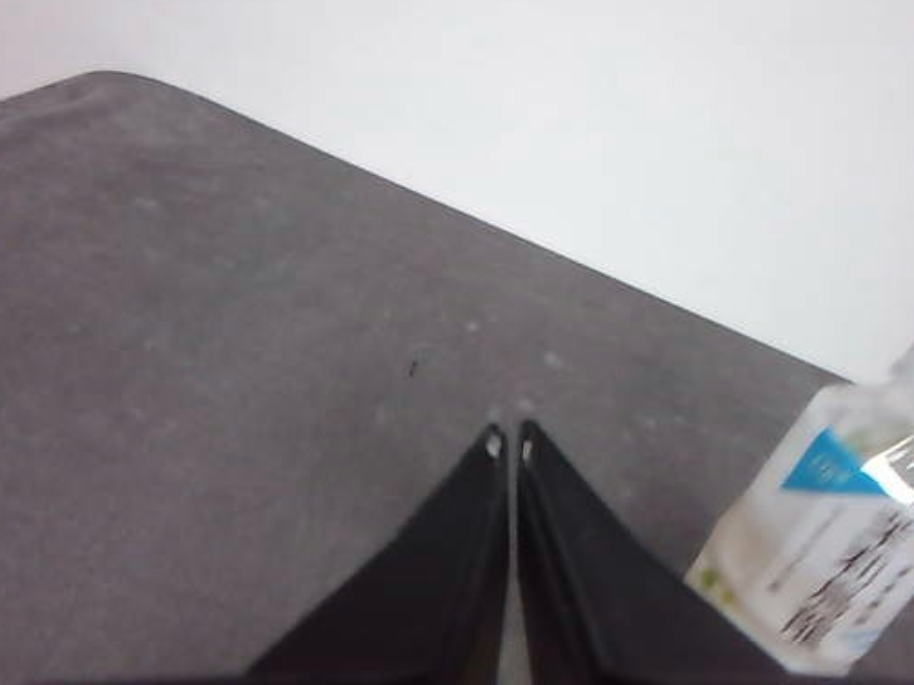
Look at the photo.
Operator: How much lateral travel brings the tool tip in line with the bottle (centimeters)? Use signs: + is left.
Robot: -11.2
Operator: How far forward, along the gripper's axis, is the bottle from the tips of the jaws (centimeters)?
Robot: 11.8
